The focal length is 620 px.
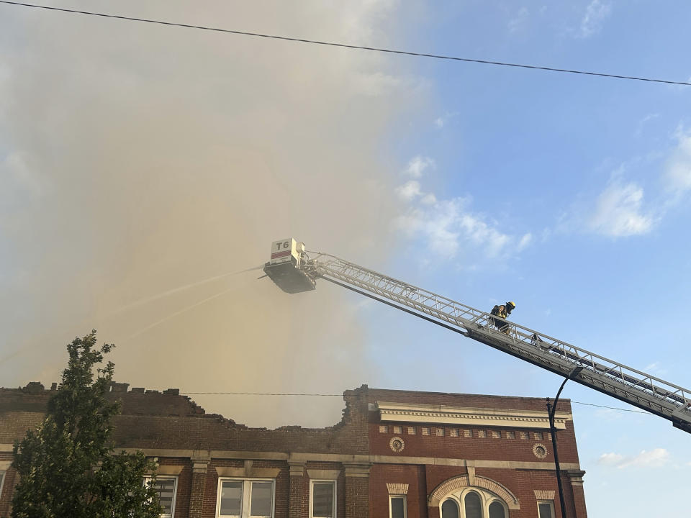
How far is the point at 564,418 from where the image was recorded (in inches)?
874

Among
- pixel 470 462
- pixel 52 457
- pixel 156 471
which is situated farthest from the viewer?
pixel 470 462

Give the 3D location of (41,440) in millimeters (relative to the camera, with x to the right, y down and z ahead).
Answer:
(-7240, 4327, 14836)

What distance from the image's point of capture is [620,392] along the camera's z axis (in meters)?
18.3

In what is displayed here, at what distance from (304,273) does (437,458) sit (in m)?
8.60

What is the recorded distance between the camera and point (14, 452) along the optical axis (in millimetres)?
15031

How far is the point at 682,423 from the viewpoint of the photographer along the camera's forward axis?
57.3 feet

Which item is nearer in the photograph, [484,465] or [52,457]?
[52,457]

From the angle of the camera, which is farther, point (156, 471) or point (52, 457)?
point (156, 471)

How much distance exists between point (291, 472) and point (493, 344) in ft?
26.0

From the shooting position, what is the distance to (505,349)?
2053cm

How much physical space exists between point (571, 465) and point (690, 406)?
5.43 m

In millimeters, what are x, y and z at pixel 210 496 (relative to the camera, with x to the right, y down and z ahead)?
(-4321, 7593, 19953)

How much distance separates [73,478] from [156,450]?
19.4ft

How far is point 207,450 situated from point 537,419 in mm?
11384

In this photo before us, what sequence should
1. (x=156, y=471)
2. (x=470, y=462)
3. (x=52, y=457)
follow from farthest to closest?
(x=470, y=462) > (x=156, y=471) > (x=52, y=457)

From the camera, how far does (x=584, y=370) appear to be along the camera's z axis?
1877 centimetres

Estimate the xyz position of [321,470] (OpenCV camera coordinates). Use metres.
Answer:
(-0.80, 7.05, 20.73)

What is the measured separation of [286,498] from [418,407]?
17.5ft

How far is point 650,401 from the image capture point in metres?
17.7

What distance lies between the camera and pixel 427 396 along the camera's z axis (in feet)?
71.7

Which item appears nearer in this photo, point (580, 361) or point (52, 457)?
point (52, 457)

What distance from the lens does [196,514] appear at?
771 inches
